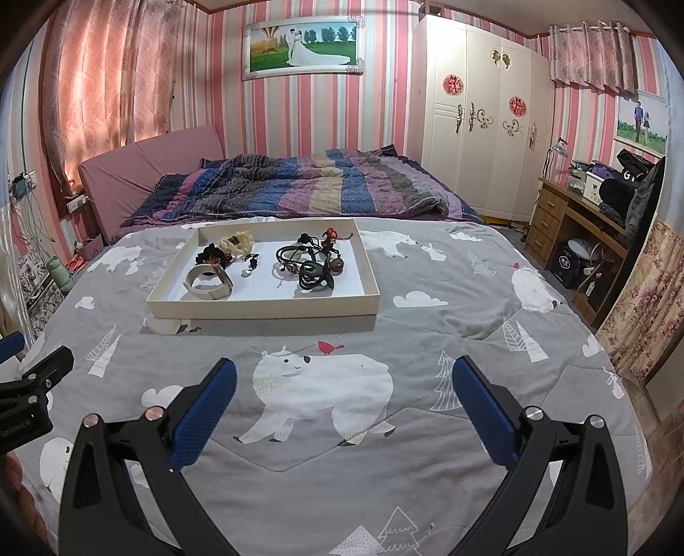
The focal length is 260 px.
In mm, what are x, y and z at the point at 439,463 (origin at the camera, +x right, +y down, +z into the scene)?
(87, 165, 184)

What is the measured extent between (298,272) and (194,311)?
0.557ft

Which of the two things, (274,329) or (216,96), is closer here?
(274,329)

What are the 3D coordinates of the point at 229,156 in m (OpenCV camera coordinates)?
(-1.359, -1.501, 2.715)

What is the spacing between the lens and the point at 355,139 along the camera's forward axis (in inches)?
105.08

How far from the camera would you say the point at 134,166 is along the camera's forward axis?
4.307 ft

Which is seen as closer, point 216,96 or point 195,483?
point 195,483

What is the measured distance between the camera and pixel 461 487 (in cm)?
16.1

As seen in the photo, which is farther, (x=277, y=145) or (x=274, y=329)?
(x=277, y=145)

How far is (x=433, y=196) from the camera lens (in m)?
1.223

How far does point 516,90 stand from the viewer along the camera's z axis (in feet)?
5.570

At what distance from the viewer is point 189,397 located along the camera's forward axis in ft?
0.254

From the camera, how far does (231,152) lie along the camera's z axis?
2.687 metres

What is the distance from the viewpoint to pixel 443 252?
1.570 ft

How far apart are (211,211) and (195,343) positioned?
121.1 cm

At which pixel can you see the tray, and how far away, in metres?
(265,307), 0.318 metres

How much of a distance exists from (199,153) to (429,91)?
2.314 metres

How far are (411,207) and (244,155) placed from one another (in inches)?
55.94
